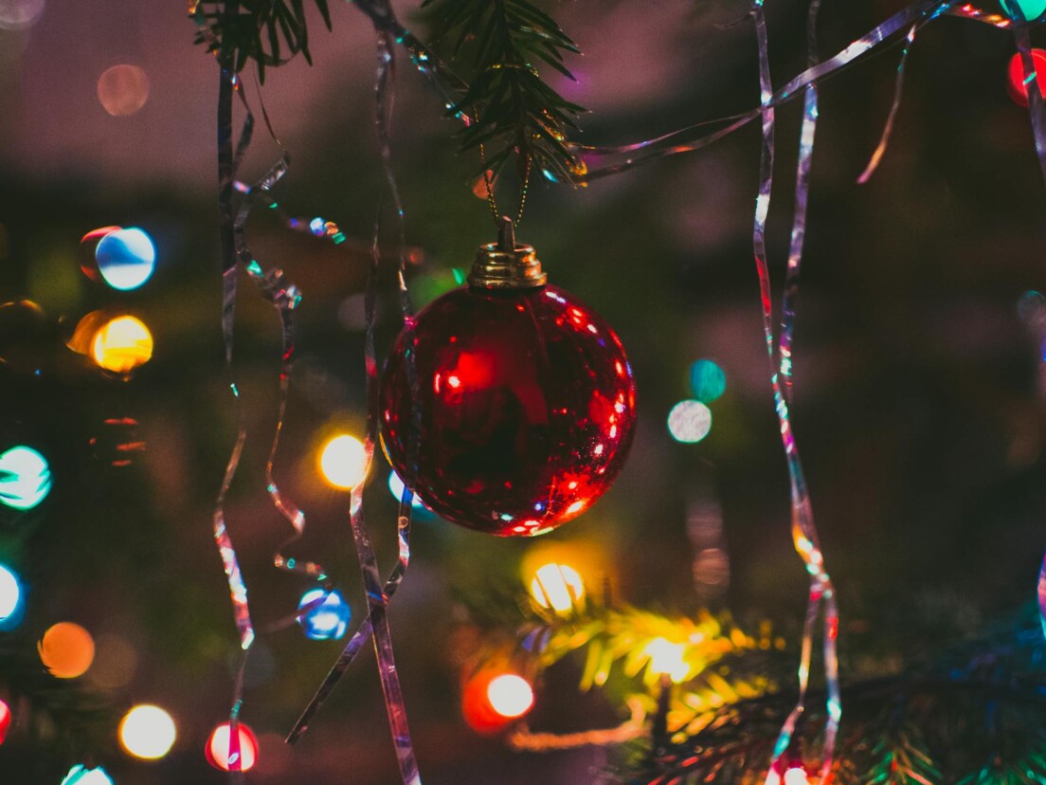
Can you measure the gold ornament cap seen at [507, 264] to the red christmas ornament seen at [508, 399] (cm)? A rough figure will do. 4
What's the depth to the gold ornament cap (cm)? A rough figure will do. 36
Quick check: width of the red christmas ornament seen at [508, 399] (cm)? A rough figure will do. 6
Check whether the width of the gold ornament cap is under 4 cm. Write 1 for yes and 0 for no. 1
